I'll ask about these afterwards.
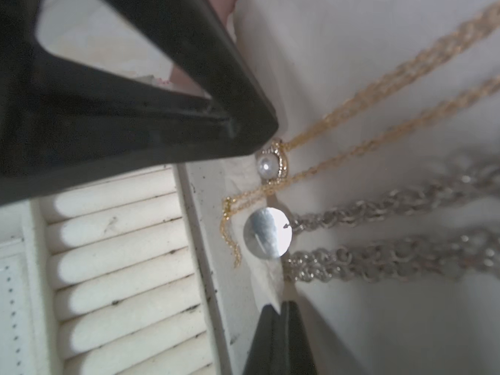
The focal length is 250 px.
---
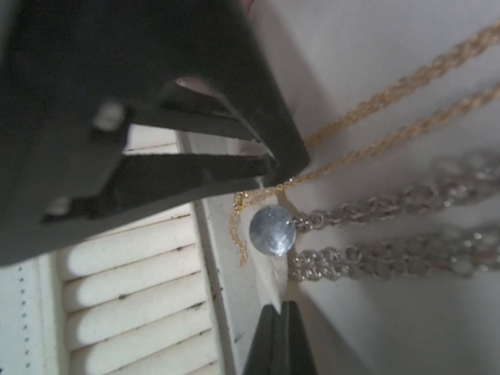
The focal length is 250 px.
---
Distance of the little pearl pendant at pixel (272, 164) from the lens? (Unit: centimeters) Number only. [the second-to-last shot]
9.7
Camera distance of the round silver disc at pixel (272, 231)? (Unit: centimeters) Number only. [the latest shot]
9.5
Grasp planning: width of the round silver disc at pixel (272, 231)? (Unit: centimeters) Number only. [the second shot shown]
1.8
